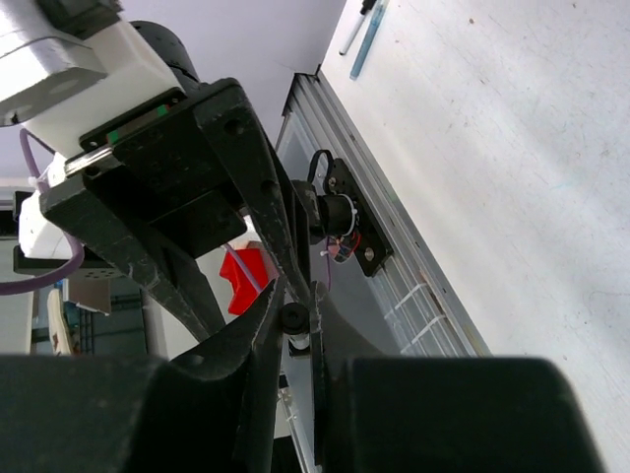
What's the distance from my viewpoint to the point at (556, 167) (inches)? Reply in plain English. Seen from the camera, the point at (556, 167) lies at a depth of 13 inches.
Tell me how far into the scene the point at (399, 192) sits, measured from the camera. Give it in inches. Reply in plain English. In this image, the depth of the point at (399, 192) is roughly 20 inches.
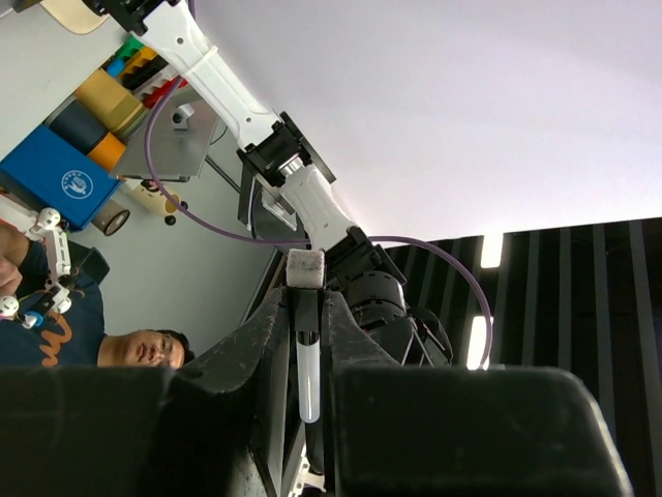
What's the distance from my viewpoint to the point at (313, 380) (inches)? Reply in plain English. Seen from the camera, the point at (313, 380) lies at a depth of 7 inches.
Tell me how far into the scene the point at (21, 123) sits, measured from the camera. Give it in inches. Reply in plain English. In this image, the depth of the point at (21, 123) is roughly 80 inches.
